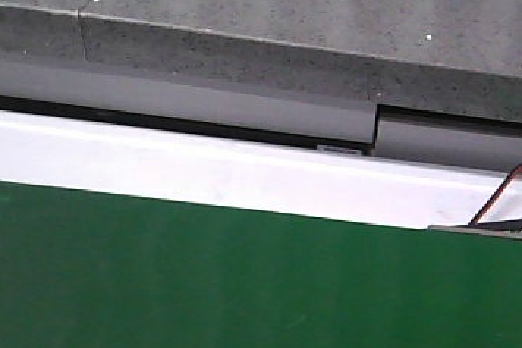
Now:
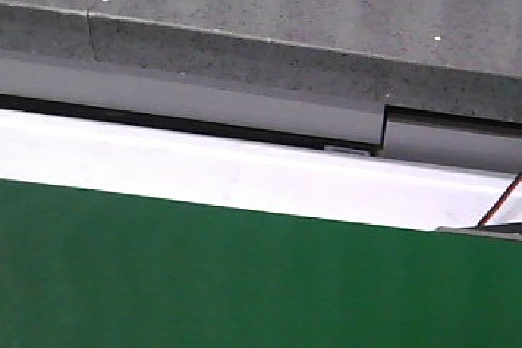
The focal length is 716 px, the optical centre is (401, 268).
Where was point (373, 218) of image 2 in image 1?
[365, 216]
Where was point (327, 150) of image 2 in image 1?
[320, 149]
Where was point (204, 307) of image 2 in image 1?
[196, 306]
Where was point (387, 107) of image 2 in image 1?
[380, 107]
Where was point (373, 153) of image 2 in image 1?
[365, 152]
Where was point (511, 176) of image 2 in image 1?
[502, 175]
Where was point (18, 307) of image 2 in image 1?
[9, 307]
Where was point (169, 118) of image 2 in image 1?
[161, 118]
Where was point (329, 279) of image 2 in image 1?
[321, 278]
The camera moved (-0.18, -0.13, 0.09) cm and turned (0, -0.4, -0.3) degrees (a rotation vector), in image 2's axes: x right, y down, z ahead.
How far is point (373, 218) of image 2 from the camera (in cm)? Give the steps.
Same point in image 1: (365, 216)
Lens distortion: small
Corrected for the turn = (365, 216) rotated by (0, 0.4, 0.3) degrees = (370, 216)
Parallax in x = 370 - 373 = -3 px, too small to triangulate
Estimated depth ≈ 53.2 cm
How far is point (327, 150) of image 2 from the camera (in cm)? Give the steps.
Same point in image 1: (320, 149)
Lens distortion: small
Corrected for the turn = (320, 149) rotated by (0, 0.4, 0.3) degrees = (326, 149)
Parallax in x = 326 - 327 = -1 px, too small to triangulate
Estimated depth ≈ 58.7 cm
